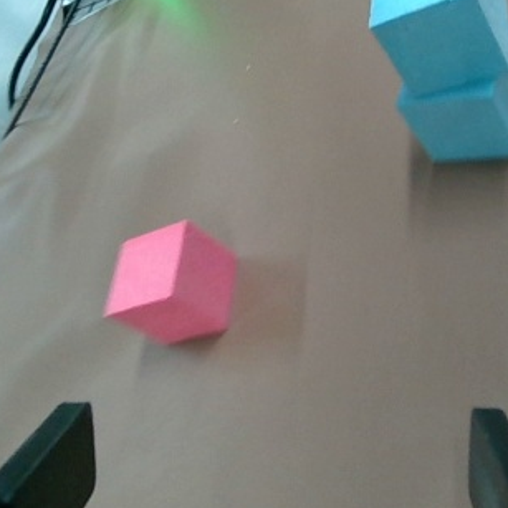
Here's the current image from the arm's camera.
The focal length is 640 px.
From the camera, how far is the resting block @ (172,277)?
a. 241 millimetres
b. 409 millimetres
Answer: b
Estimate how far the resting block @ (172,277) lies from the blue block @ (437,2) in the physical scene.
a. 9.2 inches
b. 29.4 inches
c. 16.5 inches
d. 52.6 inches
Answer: a
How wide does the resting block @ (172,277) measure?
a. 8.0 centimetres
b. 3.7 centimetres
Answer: a
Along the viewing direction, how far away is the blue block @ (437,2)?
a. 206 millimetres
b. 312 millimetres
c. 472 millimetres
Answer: b
